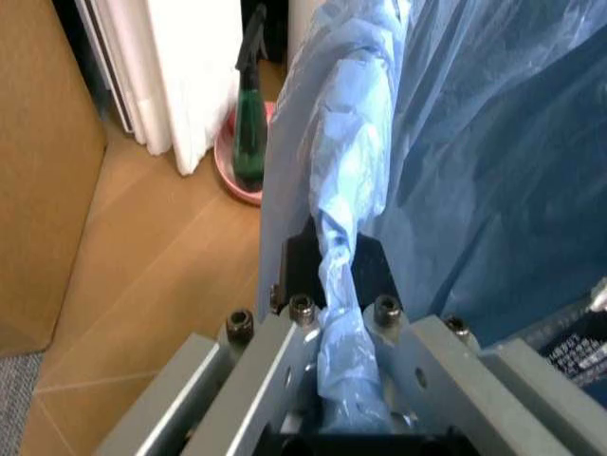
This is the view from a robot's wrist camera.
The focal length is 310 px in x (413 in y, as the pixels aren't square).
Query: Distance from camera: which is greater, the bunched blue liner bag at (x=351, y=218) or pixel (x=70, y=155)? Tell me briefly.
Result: I think pixel (x=70, y=155).
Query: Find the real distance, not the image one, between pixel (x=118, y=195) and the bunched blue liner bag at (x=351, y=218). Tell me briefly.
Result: Around 59.3 cm.
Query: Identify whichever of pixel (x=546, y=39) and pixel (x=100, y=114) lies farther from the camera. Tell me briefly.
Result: The more distant is pixel (x=100, y=114).
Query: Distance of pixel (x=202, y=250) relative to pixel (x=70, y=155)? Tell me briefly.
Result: Looks like 23.5 cm.
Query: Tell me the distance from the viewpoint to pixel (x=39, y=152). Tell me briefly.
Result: Roughly 41.9 cm.
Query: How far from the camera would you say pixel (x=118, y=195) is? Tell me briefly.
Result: Close to 56.6 cm.
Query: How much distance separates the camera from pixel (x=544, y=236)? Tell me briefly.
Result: I'd estimate 18.8 cm.
